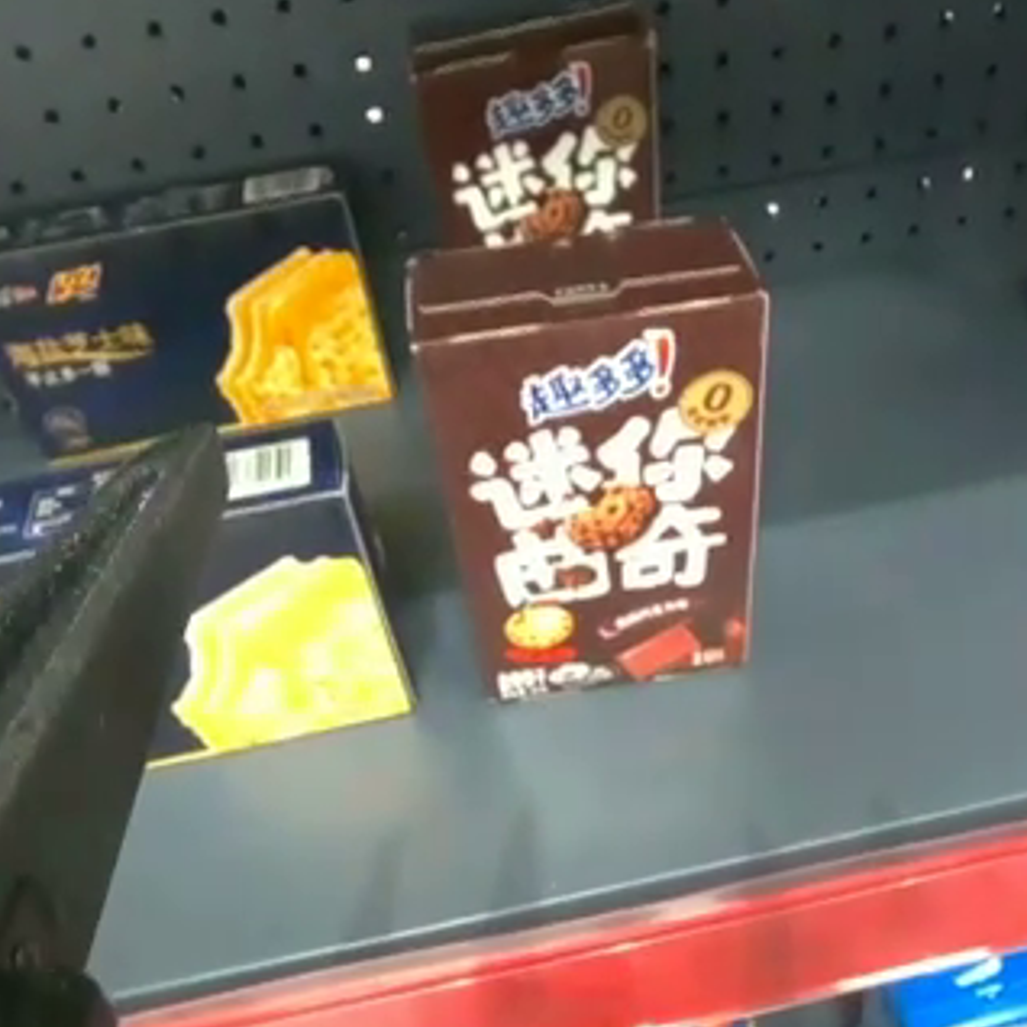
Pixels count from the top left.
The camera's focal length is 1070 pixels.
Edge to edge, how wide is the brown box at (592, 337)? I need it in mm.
About 90 millimetres.
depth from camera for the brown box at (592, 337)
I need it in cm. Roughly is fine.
About 27 centimetres.
